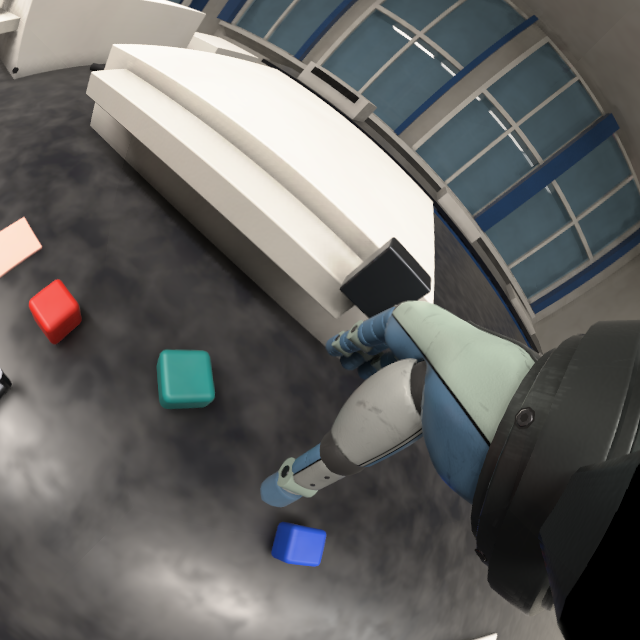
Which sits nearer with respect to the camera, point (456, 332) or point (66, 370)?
point (456, 332)

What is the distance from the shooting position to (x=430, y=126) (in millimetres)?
2489

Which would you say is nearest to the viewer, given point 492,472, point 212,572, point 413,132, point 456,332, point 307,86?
point 492,472

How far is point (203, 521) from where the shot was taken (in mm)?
152

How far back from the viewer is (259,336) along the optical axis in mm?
267

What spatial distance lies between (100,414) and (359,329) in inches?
7.35

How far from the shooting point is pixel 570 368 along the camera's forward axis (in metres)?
0.030

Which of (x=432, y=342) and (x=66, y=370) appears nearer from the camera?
(x=432, y=342)

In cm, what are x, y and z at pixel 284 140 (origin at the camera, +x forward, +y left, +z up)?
(22.5, 3.4, 17.1)

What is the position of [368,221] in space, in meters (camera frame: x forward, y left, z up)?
(0.236, -0.044, 0.089)

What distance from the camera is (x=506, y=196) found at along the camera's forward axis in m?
2.380

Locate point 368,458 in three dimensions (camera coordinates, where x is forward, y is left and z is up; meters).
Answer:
(0.079, -0.015, -0.044)

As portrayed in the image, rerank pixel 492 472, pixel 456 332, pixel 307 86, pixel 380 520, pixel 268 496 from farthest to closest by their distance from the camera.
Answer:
pixel 307 86, pixel 380 520, pixel 268 496, pixel 456 332, pixel 492 472

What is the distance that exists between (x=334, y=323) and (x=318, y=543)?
0.692ft

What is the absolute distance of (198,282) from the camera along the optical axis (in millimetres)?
251

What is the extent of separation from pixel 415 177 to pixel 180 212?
2.270 m

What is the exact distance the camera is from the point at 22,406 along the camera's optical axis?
10.4cm

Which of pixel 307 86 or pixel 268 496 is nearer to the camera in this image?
pixel 268 496

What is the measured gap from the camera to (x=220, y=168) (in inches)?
6.99

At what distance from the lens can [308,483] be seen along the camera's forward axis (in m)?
0.094

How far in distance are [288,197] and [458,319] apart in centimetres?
17.7

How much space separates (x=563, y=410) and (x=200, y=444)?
0.709 feet

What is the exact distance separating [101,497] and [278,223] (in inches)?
9.11
